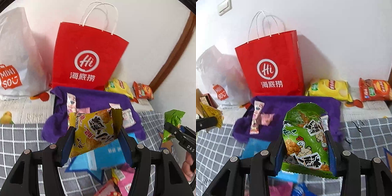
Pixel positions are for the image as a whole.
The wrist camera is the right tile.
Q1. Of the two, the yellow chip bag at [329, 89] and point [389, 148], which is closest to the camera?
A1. Point [389, 148].

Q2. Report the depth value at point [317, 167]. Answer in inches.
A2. 3.0 in.

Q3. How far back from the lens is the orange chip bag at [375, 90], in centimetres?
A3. 35.7 cm.

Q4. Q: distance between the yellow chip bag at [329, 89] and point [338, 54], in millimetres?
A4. 154 mm.

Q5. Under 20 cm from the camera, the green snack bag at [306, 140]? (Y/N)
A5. Y.

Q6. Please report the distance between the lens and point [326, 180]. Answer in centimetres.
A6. 18.6 cm.

